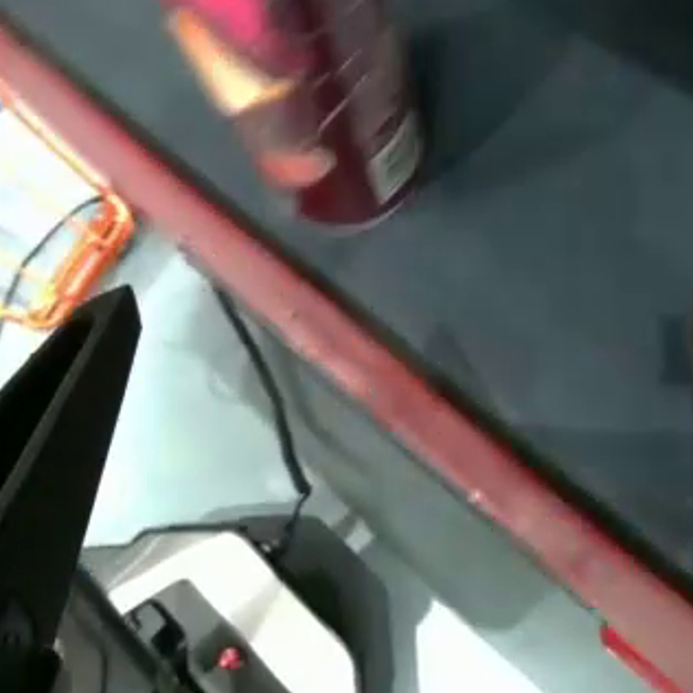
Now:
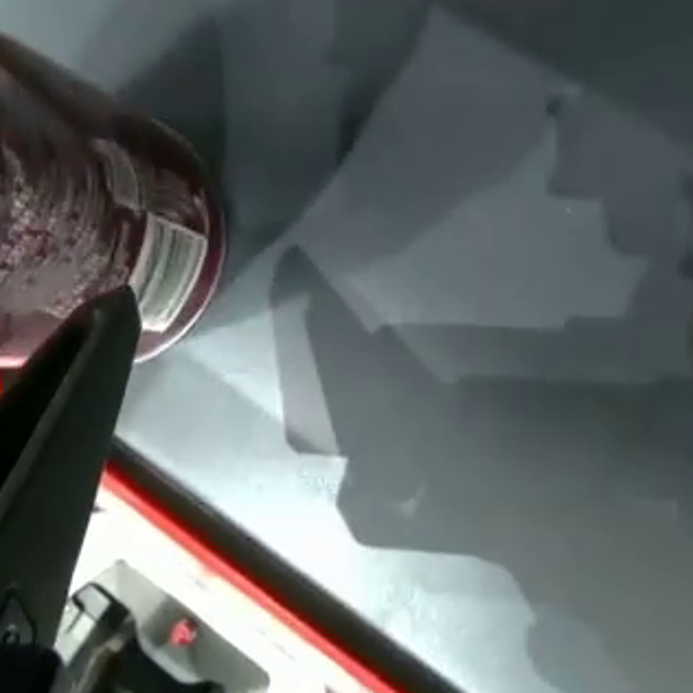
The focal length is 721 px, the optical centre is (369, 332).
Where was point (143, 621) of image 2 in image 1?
[195, 644]
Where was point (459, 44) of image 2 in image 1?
[588, 57]
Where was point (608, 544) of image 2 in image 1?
[669, 380]
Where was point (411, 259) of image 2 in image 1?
[544, 187]
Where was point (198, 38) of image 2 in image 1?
[412, 42]
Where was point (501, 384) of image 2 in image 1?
[600, 270]
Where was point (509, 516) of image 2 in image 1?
[599, 356]
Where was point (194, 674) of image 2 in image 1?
out of view
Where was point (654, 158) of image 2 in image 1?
out of view
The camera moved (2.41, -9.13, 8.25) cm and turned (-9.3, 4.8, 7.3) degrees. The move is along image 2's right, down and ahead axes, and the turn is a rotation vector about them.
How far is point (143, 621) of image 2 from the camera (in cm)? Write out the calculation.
In image 1: (195, 644)
Lens distortion: small
Corrected for the turn = (195, 644) rotated by (9.3, -4.8, -7.3) degrees = (174, 540)
Parallax in y = 540 - 621 = -81 px
Pixels from centre = 540 - 332 = 208 px
Depth = (focal length * move down - pixels from centre * move ahead) / parallax = (721 * (-9.13) - 208 * 8.25) / (-81) = (-6582.73 - 1716) / (-81) = -8298.73 / (-81) = 102.5 cm
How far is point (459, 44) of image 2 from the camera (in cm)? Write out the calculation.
In image 1: (588, 57)
Lens distortion: small
Corrected for the turn = (588, 57) rotated by (9.3, -4.8, -7.3) degrees = (492, -104)
Parallax in y = -104 - 44 = -148 px
Pixels from centre = -104 - 332 = -436 px
Depth = (focal length * move down - pixels from centre * move ahead) / parallax = (721 * (-9.13) - (-436) * 8.25) / (-148) = (-6582.73 - (-3597)) / (-148) = -2985.73 / (-148) = 20.2 cm
